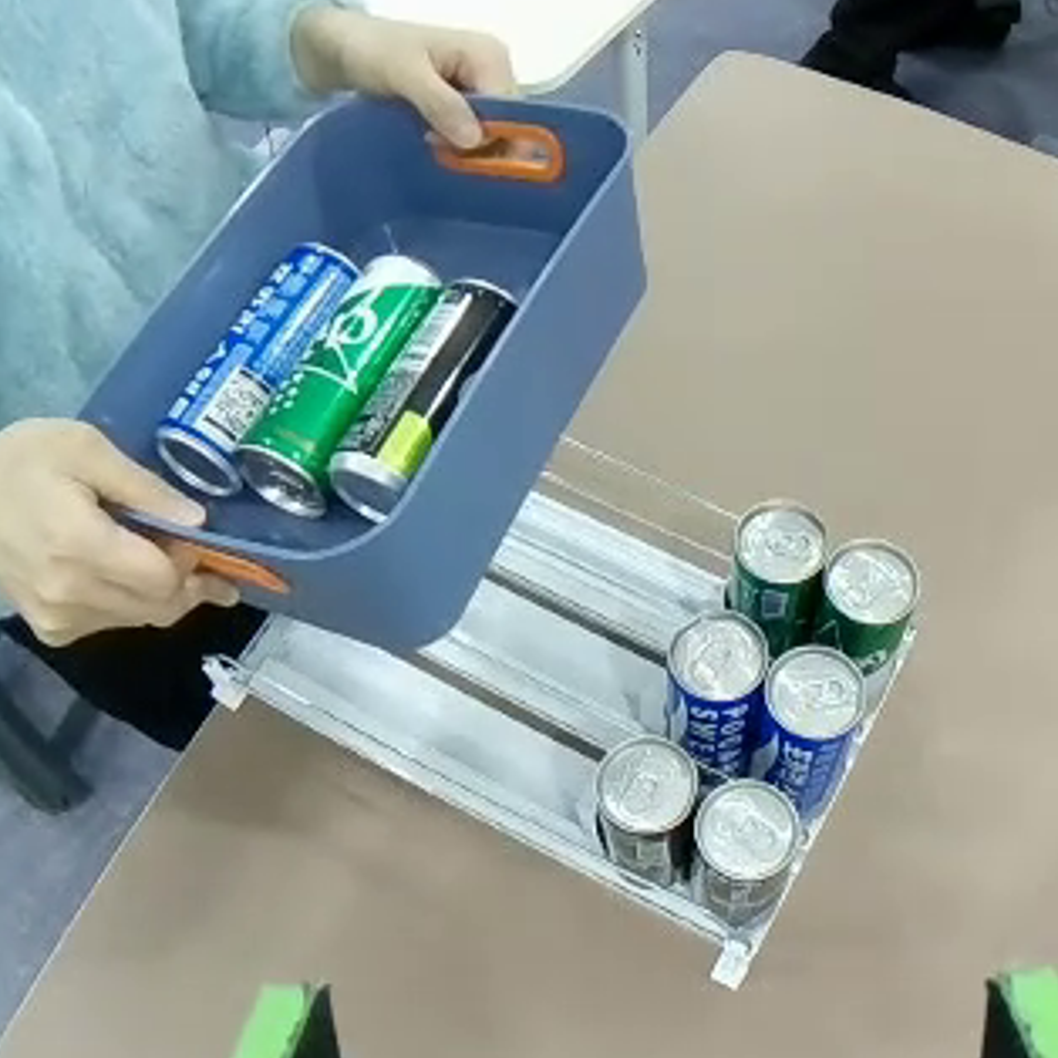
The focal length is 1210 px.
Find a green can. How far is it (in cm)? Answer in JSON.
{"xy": [291, 446], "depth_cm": 53.5}
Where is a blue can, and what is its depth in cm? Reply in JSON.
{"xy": [813, 689], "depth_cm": 60.3}
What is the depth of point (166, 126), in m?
0.654
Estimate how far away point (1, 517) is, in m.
0.462
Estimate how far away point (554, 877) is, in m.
0.704
